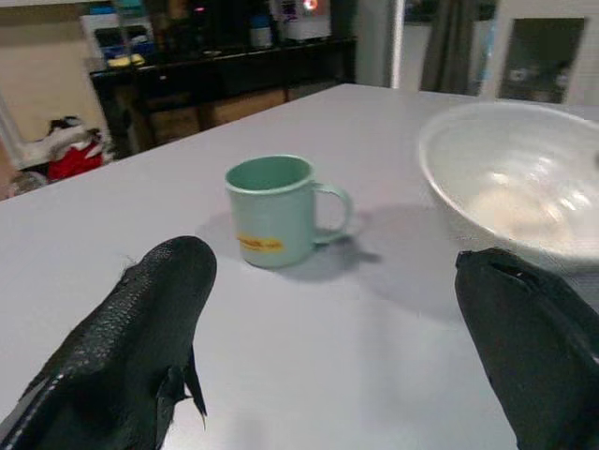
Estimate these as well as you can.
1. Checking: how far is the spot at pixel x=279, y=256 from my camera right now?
around 324 millimeters
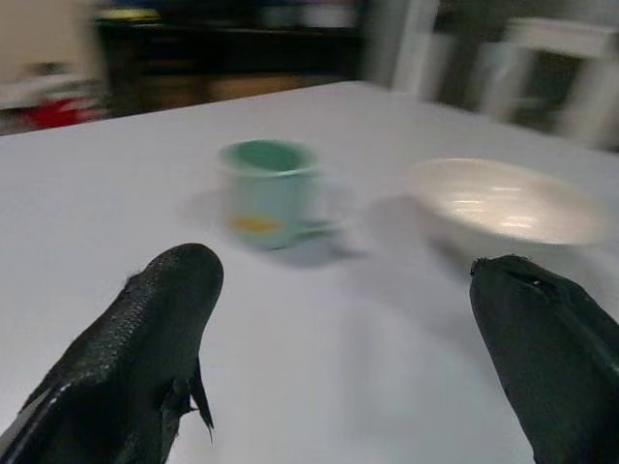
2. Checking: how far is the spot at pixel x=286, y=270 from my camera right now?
around 331 millimeters
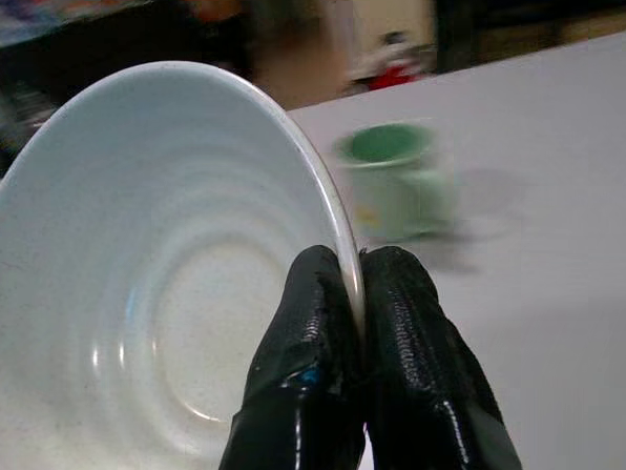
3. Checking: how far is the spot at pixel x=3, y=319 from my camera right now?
around 156 millimeters
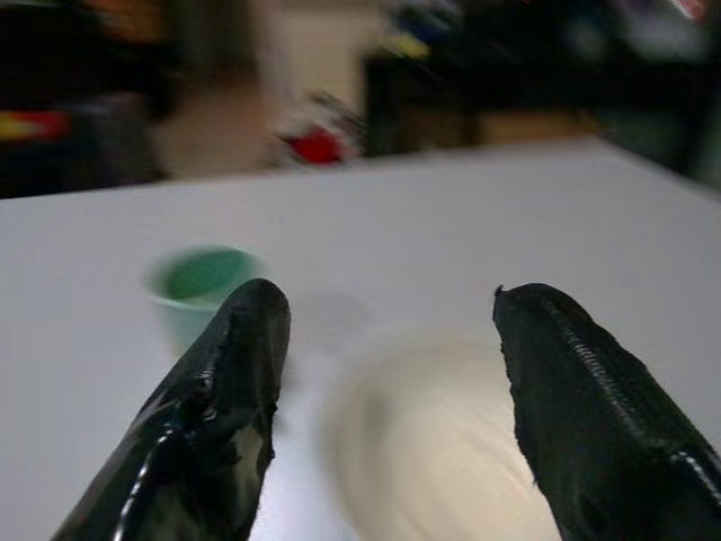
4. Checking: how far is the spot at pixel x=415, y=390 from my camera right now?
around 329 millimeters
